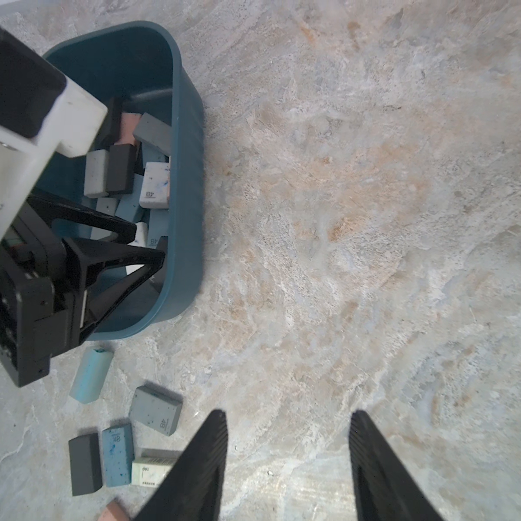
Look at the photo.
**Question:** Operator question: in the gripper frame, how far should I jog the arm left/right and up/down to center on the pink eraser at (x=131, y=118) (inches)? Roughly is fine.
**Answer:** 6 in left, 3 in up

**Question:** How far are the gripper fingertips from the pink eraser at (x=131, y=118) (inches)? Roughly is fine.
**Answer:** 13 in

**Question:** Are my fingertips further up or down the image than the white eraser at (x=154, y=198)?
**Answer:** Down

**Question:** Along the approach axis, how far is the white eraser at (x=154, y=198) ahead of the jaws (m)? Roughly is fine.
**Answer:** 0.20 m

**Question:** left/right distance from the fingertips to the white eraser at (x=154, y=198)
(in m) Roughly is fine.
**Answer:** 0.13 m left

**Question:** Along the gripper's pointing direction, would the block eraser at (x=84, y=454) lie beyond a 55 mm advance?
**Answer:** Yes

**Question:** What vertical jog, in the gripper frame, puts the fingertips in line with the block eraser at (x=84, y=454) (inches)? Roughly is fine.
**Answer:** 7 in down

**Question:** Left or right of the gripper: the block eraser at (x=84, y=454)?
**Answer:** Left

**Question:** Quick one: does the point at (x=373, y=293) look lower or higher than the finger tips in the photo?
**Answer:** Higher

